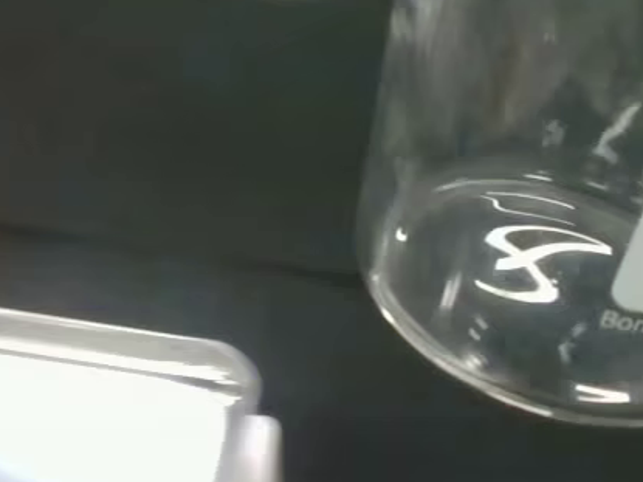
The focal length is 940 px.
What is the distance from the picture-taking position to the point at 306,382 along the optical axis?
32.7cm

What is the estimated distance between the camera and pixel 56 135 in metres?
0.43

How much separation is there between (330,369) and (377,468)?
4.5 cm

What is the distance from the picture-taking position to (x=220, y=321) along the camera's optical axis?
1.141ft

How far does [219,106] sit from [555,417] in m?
0.23

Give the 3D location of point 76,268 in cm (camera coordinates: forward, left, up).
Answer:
(36.5, 9.3, -1.1)

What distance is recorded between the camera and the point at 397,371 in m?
0.33

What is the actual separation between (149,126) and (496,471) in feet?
0.76

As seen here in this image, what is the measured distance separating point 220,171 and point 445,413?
0.520 ft

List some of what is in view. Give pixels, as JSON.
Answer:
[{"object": "beaker", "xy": [591, 219]}]

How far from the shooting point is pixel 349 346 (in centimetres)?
34.2

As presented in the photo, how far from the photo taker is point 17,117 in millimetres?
439

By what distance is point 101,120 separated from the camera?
0.44m

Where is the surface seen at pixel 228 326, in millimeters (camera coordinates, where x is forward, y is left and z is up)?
(346, 34, -31)

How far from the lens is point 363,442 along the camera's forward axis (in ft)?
1.01
